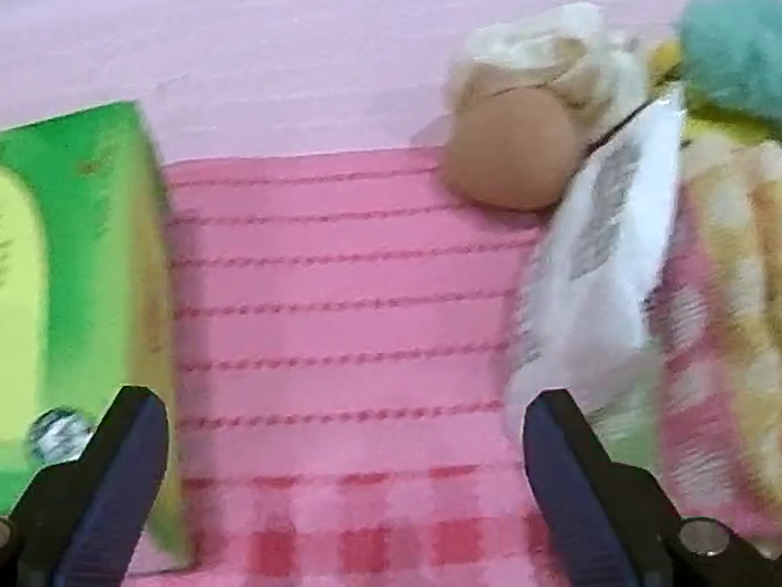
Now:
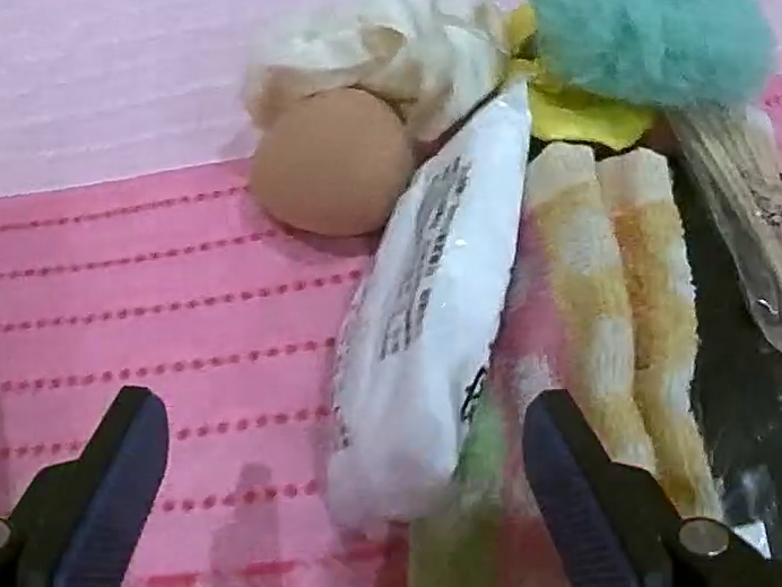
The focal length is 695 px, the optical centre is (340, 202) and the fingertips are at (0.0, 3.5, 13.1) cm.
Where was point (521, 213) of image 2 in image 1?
[679, 182]
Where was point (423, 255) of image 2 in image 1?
[605, 206]
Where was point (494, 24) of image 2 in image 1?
[643, 56]
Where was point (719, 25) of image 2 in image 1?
out of view
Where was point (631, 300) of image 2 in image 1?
[762, 248]
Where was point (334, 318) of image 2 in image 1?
[511, 274]
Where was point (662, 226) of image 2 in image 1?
out of view
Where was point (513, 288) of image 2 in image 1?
[674, 238]
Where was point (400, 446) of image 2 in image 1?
[592, 342]
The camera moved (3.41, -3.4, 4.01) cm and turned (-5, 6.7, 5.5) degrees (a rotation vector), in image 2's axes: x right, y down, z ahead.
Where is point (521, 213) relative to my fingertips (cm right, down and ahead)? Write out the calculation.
In image 1: (679, 182)
Lens distortion: significant, but it mostly cancels in the depth
With the camera's turn undone = (679, 182) rotated by (5, -6.7, -5.5) degrees = (580, 96)
Disparity in y = 96 - 213 = -117 px
Pixels from centre = 96 - 202 = -106 px
Depth = (focal length * move down - pixels from centre * move ahead) / disparity = (695 * (-3.4) - (-106) * 4.01) / (-117) = (-2363 - (-425.06)) / (-117) = -1937.94 / (-117) = 16.6 cm
Right of the camera = (x - centre x) * depth / focal length = (521 - 340) * 16.6 / 695 = 4.3 cm
Down from the camera = (y - centre y) * depth / focal length = (213 - 202) * 16.6 / 695 = 0.3 cm
Offset = (right, down, depth) - fingertips = (4.3, 0.3, 16.6) - (0.0, 3.5, 13.1) = (4.3, -3.2, 3.5) cm
Between the fingers? no
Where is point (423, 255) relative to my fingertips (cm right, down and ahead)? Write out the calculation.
In image 1: (605, 206)
Lens distortion: small
With the camera's turn undone = (605, 206) rotated by (5, -6.7, -5.5) degrees = (513, 125)
Disparity in y = 125 - 255 = -130 px
Pixels from centre = 125 - 202 = -77 px
Depth = (focal length * move down - pixels from centre * move ahead) / disparity = (695 * (-3.4) - (-77) * 4.01) / (-130) = (-2363 - (-308.77)) / (-130) = -2054.23 / (-130) = 15.8 cm
Right of the camera = (x - centre x) * depth / focal length = (423 - 340) * 15.8 / 695 = 1.9 cm
Down from the camera = (y - centre y) * depth / focal length = (255 - 202) * 15.8 / 695 = 1.2 cm
Offset = (right, down, depth) - fingertips = (1.9, 1.2, 15.8) - (0.0, 3.5, 13.1) = (1.9, -2.3, 2.7) cm
Between the fingers? no
